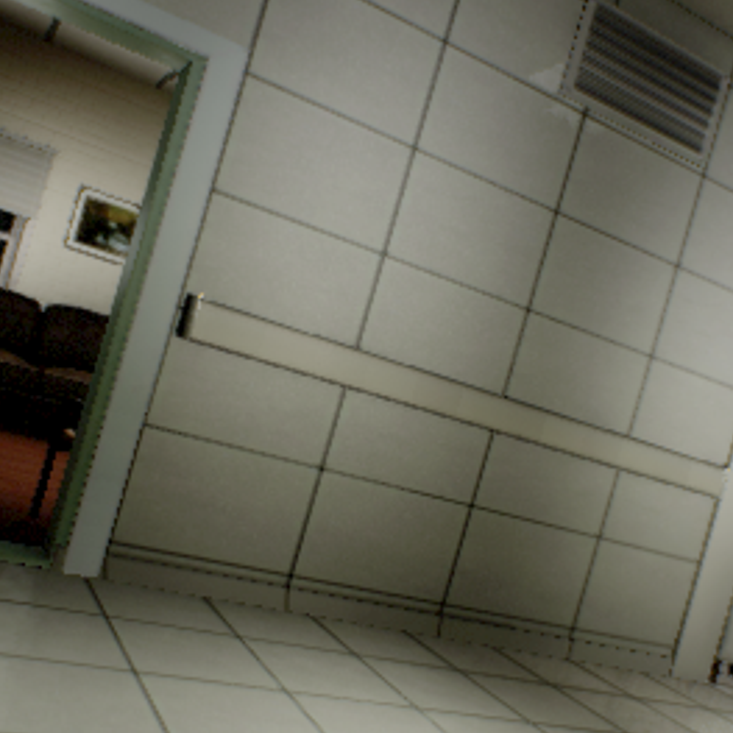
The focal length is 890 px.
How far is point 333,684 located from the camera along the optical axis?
3.01 m

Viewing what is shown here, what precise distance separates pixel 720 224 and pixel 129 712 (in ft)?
12.8

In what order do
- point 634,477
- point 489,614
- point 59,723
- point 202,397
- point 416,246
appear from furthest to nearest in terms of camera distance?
point 634,477, point 489,614, point 416,246, point 202,397, point 59,723

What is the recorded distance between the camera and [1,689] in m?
2.19

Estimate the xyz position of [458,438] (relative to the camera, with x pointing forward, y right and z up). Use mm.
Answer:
(4197, 430, -348)

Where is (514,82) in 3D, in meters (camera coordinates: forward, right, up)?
(4.18, 0.68, 1.30)

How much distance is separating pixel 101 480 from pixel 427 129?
206 centimetres

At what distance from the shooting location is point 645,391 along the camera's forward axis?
4.67 metres

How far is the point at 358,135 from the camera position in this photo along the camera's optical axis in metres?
3.86

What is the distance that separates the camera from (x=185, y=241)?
3548 millimetres

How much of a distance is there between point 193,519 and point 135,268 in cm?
105

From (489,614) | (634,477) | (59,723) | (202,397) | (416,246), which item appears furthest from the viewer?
(634,477)

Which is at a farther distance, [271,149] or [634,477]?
[634,477]

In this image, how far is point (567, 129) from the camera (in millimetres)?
4331

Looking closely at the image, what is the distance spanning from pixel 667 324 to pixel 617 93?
1.19 meters

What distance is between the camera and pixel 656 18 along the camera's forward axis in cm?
451

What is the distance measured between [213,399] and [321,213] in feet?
3.01

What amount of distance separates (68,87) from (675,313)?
5.85 meters

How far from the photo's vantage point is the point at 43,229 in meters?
8.01

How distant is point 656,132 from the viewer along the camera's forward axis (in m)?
4.53

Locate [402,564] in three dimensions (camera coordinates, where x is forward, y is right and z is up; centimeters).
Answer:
(412, 17, -93)

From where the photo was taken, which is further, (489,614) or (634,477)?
(634,477)

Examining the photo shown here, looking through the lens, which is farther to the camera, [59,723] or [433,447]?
[433,447]
